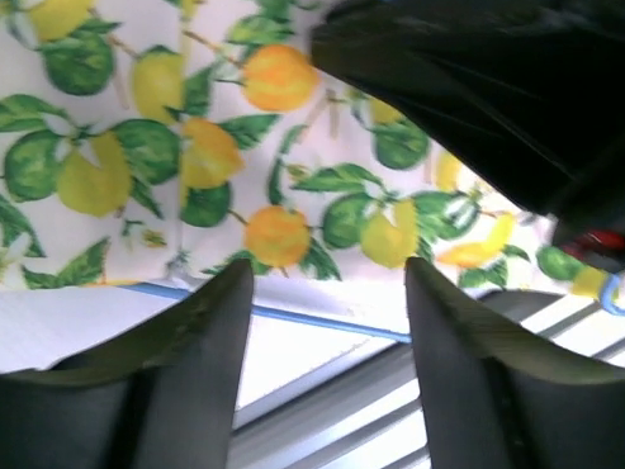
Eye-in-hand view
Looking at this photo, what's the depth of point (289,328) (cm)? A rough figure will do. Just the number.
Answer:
19
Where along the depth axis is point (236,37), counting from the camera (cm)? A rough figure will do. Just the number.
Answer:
15
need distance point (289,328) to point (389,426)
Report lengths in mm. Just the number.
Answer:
75
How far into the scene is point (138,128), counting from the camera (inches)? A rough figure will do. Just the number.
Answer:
6
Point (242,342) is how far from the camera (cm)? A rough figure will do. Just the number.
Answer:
14
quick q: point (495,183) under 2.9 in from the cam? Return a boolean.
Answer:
false
